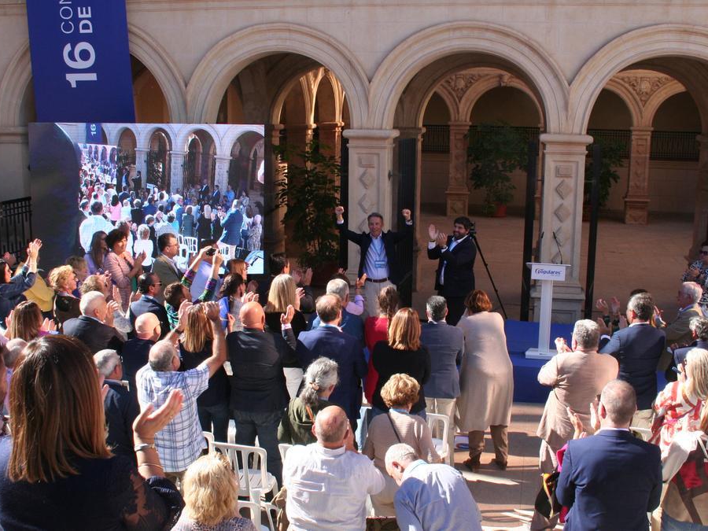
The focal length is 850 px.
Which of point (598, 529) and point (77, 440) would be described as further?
point (598, 529)

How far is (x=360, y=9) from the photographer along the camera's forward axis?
409 inches

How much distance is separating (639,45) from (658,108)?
544 inches

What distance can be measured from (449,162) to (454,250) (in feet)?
47.8

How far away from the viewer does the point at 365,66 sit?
1054 cm

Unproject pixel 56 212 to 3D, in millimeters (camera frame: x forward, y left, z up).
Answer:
(10981, 3835, 679)

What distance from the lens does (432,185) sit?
2445 cm

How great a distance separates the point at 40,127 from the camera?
1073cm

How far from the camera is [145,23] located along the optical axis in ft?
36.4

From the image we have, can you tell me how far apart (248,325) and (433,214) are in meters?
17.3

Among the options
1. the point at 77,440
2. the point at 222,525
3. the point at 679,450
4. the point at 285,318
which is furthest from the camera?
the point at 285,318

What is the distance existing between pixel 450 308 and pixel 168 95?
189 inches

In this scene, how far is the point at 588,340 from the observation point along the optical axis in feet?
18.1

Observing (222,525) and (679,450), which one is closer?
(222,525)

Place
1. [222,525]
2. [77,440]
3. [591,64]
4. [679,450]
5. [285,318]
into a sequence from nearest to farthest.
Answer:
[77,440]
[222,525]
[679,450]
[285,318]
[591,64]

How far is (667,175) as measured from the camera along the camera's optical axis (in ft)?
75.5

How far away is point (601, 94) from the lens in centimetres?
2353

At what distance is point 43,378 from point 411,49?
8458mm

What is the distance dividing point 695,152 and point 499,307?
13.4 m

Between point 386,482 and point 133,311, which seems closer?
point 386,482

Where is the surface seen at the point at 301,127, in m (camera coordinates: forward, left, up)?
(17.07, 1.05, 2.78)

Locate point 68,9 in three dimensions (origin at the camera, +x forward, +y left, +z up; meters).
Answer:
(10.96, 3.68, 3.29)

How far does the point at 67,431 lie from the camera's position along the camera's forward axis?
260 centimetres
